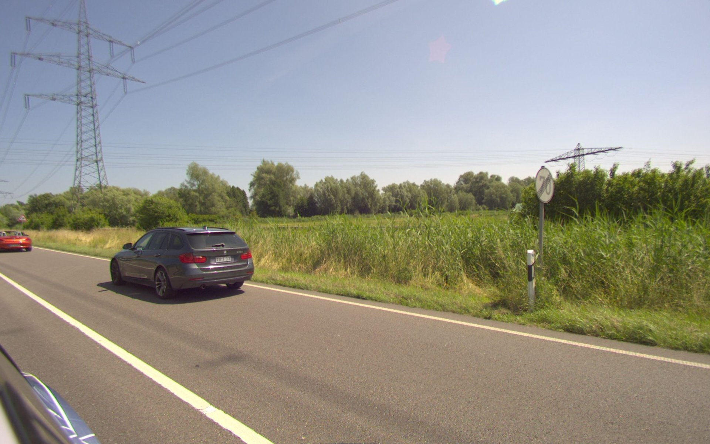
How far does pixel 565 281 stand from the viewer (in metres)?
7.91

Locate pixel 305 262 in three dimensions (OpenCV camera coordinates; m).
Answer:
(-1.36, 1.25, 11.29)

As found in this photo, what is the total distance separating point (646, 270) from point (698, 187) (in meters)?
8.12

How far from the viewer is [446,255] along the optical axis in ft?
31.9

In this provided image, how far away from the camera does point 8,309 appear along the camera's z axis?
22.0ft

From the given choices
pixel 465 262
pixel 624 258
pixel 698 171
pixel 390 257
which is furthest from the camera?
pixel 698 171

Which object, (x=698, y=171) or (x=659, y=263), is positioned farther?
(x=698, y=171)

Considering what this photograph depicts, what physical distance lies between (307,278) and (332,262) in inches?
58.4

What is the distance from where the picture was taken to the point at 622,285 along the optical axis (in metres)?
7.03

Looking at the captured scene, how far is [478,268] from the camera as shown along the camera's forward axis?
29.9 feet

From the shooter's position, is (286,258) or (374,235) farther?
(374,235)

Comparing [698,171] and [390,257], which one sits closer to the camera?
[390,257]

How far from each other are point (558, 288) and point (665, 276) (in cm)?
221

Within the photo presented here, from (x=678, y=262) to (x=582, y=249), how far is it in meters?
1.50

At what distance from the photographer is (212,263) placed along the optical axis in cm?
617

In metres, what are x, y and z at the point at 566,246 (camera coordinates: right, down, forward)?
(4.99, 0.57, 8.49)

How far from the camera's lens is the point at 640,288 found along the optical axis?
6.74m

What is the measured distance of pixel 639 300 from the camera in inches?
249

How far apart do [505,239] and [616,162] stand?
23.7ft

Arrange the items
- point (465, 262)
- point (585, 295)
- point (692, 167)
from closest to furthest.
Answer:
point (585, 295)
point (465, 262)
point (692, 167)

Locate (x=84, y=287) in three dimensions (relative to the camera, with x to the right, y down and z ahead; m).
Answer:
(-6.61, 1.61, 9.20)

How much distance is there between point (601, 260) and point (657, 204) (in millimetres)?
7691

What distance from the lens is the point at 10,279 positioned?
10.8 meters
